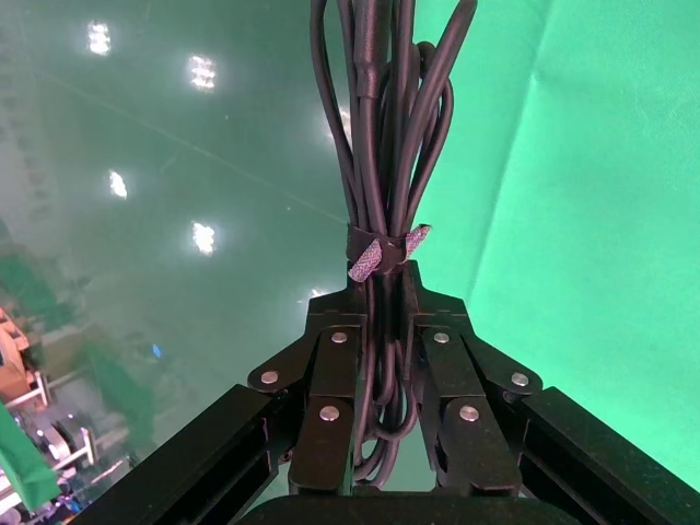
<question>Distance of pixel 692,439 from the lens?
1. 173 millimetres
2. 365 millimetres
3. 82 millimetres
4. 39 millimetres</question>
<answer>2</answer>
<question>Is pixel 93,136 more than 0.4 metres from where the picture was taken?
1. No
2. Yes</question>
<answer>2</answer>
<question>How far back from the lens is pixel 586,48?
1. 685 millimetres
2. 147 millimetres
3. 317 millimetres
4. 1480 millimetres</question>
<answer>3</answer>
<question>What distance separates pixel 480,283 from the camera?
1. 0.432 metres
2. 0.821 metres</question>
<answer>1</answer>
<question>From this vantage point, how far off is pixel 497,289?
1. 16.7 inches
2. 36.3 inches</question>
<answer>1</answer>
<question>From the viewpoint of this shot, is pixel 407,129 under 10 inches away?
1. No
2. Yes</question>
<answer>2</answer>
